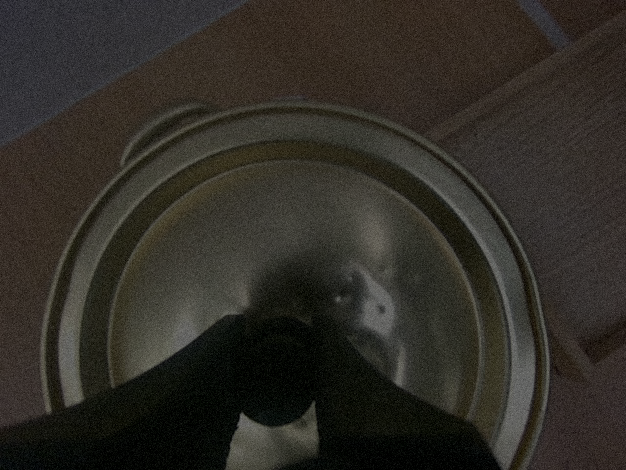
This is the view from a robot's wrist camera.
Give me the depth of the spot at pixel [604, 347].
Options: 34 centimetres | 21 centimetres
21 centimetres

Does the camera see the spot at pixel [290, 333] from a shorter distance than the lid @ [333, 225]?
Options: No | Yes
Yes

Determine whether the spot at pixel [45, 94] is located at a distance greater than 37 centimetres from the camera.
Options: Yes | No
No

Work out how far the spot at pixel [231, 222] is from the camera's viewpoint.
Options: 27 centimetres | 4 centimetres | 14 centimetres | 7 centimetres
14 centimetres

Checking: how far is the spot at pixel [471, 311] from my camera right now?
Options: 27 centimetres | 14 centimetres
14 centimetres

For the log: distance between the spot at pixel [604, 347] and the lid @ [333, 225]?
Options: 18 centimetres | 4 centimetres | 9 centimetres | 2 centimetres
18 centimetres

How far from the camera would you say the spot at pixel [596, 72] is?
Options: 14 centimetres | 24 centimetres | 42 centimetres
24 centimetres

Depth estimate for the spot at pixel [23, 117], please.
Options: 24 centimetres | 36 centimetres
24 centimetres

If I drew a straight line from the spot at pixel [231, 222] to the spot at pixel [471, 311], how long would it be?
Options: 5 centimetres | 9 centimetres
9 centimetres

